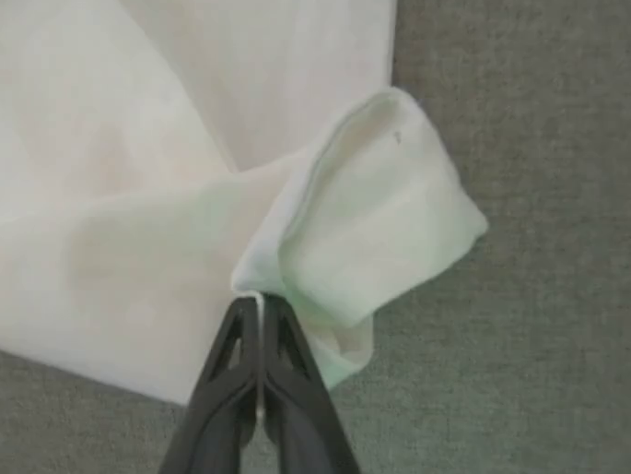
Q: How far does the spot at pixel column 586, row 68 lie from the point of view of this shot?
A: Approximately 4.8 inches.
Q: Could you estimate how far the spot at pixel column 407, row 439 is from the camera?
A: 5.2 inches, roughly.
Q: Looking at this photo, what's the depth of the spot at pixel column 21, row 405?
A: 4.9 inches.
